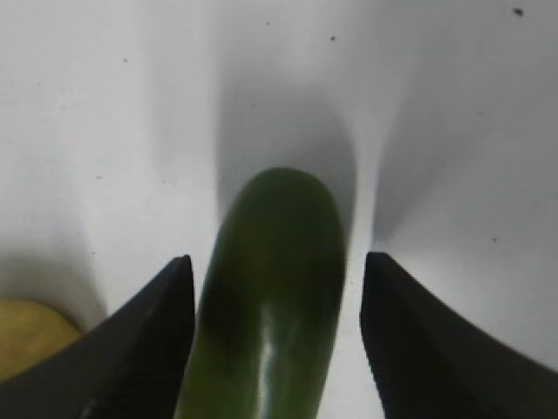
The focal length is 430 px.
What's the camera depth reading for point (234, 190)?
0.143 metres
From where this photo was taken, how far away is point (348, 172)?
0.132 metres
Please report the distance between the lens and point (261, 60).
0.128 metres
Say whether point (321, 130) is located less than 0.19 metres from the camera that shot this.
yep
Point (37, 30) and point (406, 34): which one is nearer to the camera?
point (406, 34)
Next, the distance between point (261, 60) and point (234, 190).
0.043 metres
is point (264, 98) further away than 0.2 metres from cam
nope
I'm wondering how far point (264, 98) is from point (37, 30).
0.079 metres
